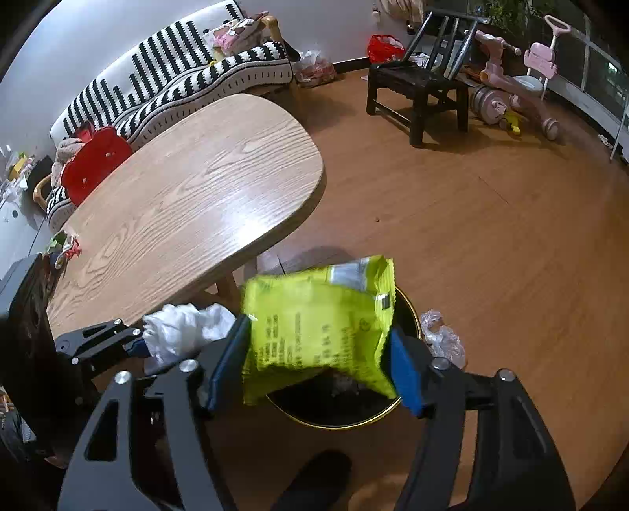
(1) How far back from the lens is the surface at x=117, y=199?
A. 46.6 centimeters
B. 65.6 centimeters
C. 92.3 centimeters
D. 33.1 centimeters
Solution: D
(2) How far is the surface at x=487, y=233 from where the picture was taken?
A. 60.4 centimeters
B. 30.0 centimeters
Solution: A
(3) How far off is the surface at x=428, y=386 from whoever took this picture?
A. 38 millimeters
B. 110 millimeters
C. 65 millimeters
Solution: C
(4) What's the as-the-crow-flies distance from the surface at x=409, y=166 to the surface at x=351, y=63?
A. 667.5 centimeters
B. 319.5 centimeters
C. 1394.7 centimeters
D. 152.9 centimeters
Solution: D
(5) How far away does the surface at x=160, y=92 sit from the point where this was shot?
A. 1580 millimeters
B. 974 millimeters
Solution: B
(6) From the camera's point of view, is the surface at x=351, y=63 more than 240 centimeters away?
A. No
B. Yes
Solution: A
